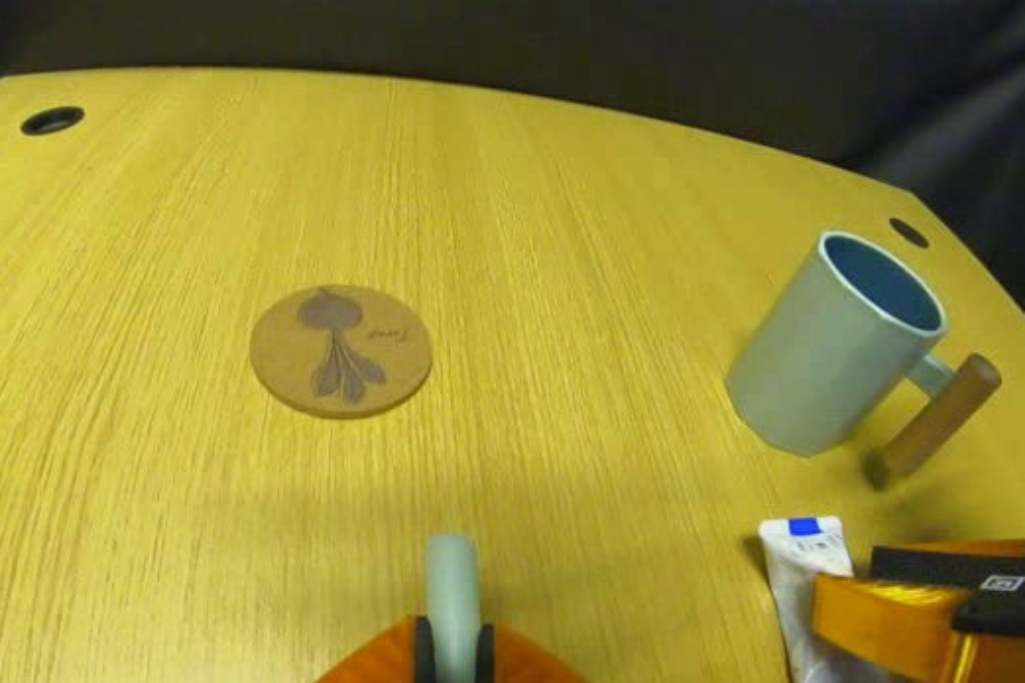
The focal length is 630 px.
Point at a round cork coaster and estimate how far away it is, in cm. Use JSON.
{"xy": [337, 335], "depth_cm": 27.4}
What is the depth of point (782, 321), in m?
0.255
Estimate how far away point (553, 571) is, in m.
0.216
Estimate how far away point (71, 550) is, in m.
0.184
